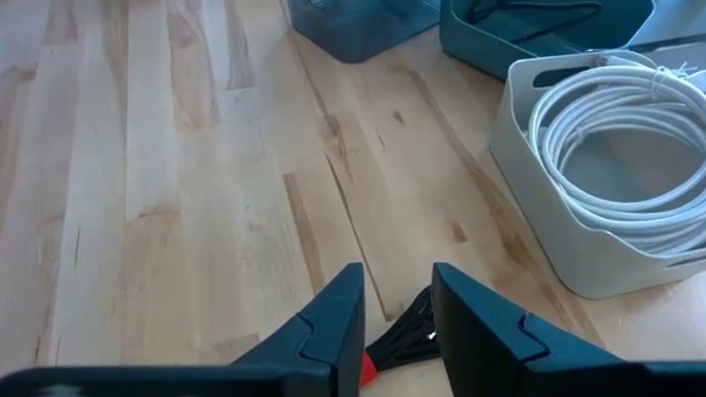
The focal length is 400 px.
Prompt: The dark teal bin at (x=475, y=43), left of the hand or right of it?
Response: right

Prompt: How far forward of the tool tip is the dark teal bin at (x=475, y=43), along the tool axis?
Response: 36.9 centimetres

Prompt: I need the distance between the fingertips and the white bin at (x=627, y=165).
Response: 35.6 centimetres

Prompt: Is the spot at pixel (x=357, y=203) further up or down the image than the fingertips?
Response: up

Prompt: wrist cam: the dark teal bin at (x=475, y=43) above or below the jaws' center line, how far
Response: 8.1 centimetres up

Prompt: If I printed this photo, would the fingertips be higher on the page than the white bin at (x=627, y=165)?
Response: no

